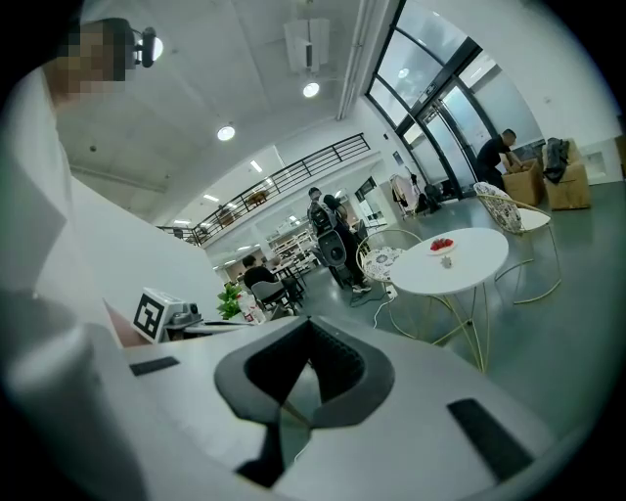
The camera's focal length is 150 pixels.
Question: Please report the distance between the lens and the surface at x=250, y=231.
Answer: 510.3 cm

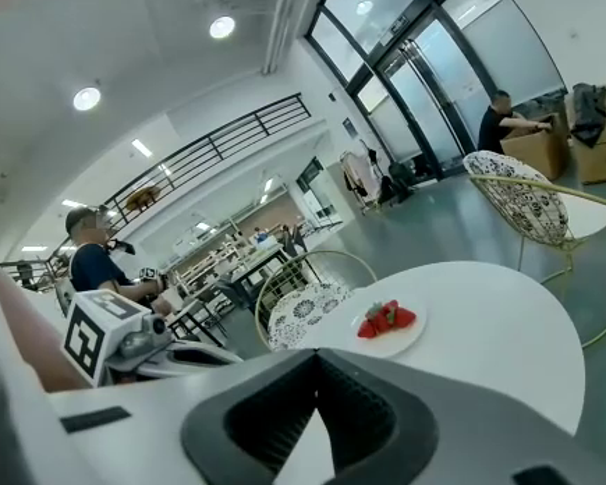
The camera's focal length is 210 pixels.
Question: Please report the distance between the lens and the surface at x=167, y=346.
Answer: 19.9 cm

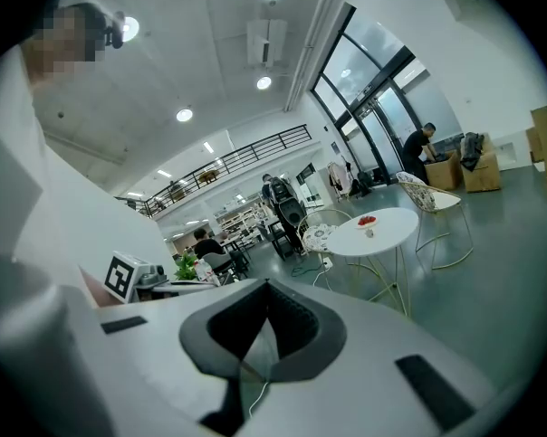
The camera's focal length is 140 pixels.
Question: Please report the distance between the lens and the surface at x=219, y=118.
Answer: 423.5 cm

